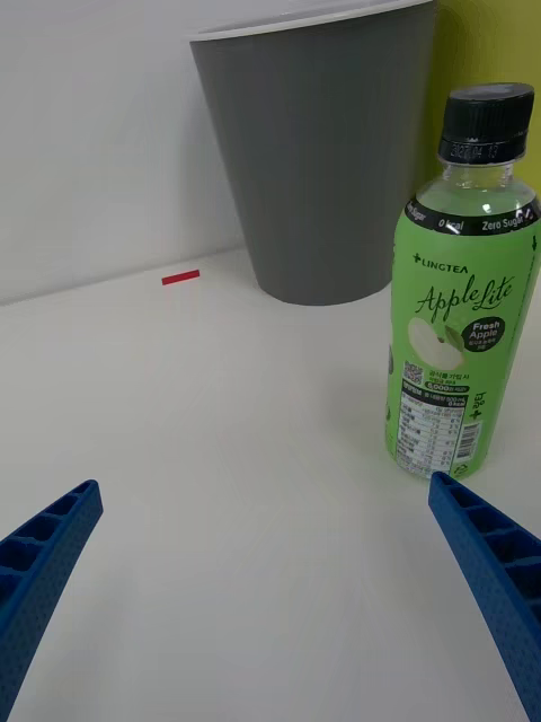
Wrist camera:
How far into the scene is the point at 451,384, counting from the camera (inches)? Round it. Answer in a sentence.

The point at 451,384 lies at roughly 8in from the camera.

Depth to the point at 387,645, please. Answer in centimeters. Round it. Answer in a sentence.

From where the picture was taken, the point at 387,645 is about 20cm away.

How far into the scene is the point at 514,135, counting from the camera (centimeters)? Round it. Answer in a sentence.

The point at 514,135 lies at roughly 16cm from the camera.

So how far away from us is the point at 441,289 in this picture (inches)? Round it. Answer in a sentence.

From the lens, the point at 441,289 is about 7in away.

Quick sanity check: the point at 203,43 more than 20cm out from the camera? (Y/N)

Y.

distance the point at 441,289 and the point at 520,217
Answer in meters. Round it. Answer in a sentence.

The actual distance between the point at 441,289 and the point at 520,217 is close to 0.04m.

